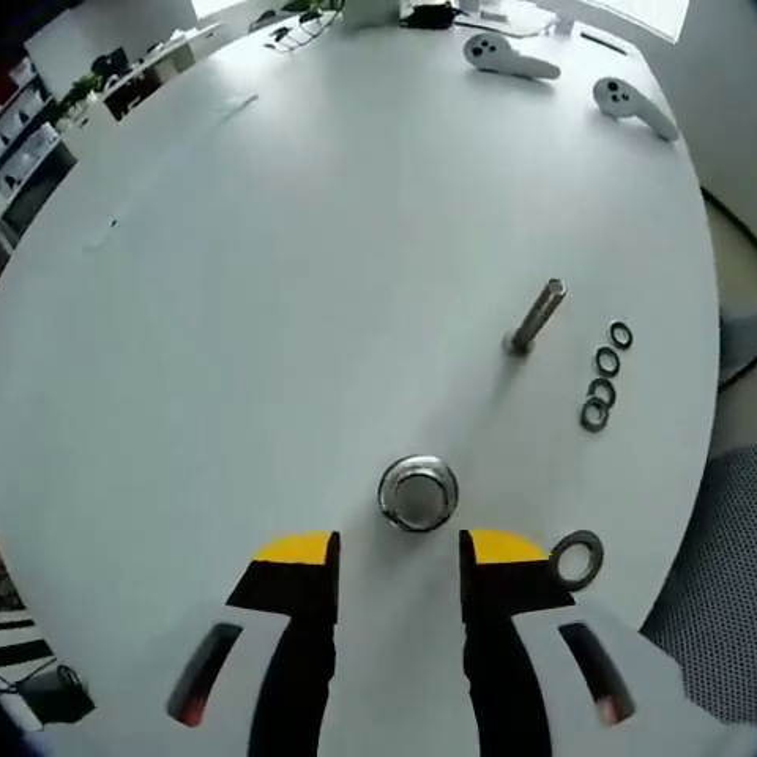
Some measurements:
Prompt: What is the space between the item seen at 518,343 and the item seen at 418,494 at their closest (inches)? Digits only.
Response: 3

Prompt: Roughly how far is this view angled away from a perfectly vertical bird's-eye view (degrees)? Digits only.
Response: 18

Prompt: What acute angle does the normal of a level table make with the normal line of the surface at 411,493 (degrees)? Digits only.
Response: 7

